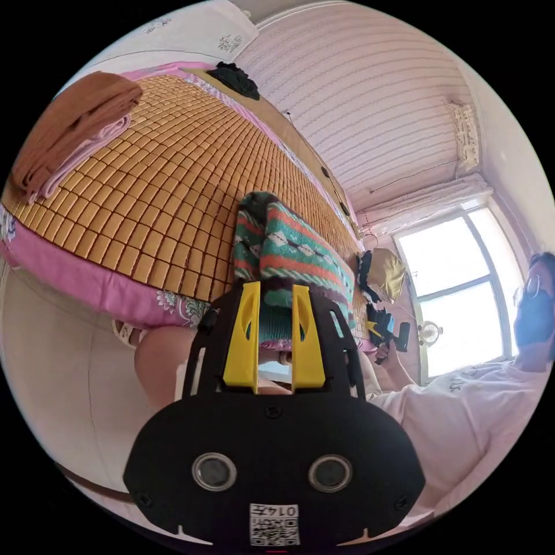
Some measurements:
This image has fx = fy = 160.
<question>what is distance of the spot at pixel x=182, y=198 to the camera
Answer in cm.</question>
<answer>27.0 cm</answer>
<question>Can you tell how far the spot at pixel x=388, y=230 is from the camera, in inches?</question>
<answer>82.7 in</answer>
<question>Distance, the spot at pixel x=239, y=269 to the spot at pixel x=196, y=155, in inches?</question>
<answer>13.1 in</answer>
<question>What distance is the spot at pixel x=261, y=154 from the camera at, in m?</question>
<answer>0.557 m</answer>
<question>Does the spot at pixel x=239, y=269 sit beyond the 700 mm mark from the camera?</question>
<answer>no</answer>
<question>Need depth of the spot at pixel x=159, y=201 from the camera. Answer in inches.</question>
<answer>9.1 in</answer>
